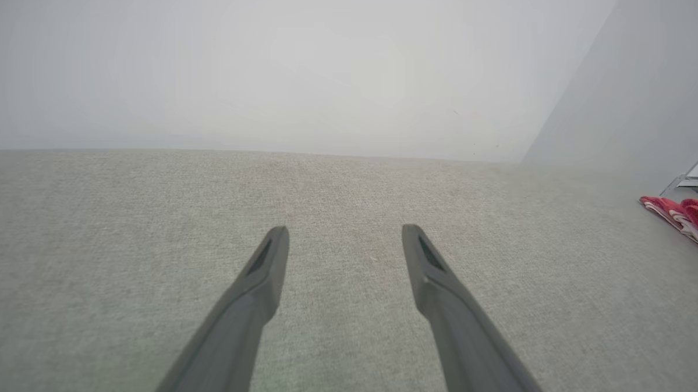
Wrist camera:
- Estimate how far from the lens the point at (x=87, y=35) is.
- 327 mm.
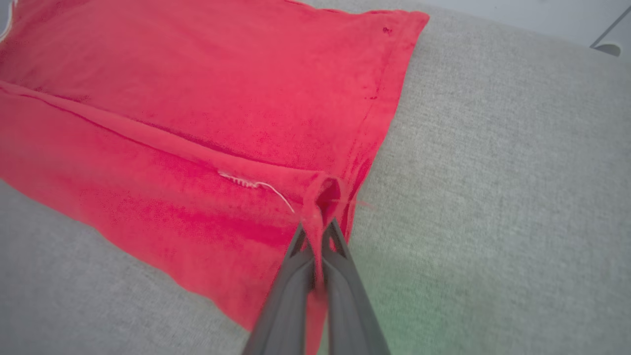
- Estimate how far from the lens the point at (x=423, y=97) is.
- 179 mm.
